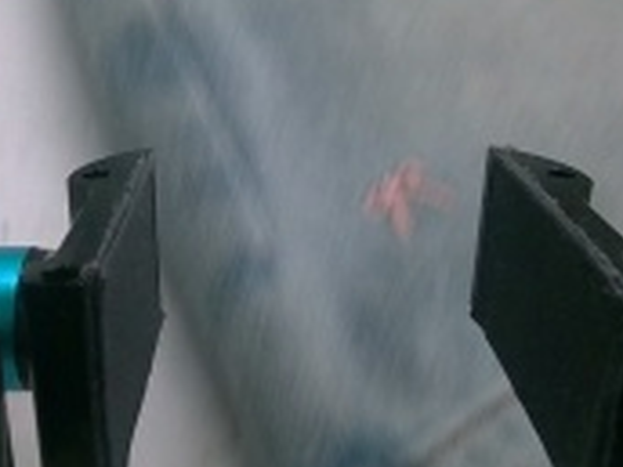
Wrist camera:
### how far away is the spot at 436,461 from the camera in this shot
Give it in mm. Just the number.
118

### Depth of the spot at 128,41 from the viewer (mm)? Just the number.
162

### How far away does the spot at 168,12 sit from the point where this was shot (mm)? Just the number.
164

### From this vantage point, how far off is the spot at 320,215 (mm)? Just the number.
153

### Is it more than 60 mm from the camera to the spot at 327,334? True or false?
True.

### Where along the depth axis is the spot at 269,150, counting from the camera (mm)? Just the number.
156

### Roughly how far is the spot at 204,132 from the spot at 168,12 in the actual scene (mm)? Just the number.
33

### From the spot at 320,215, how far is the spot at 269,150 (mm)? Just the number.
17

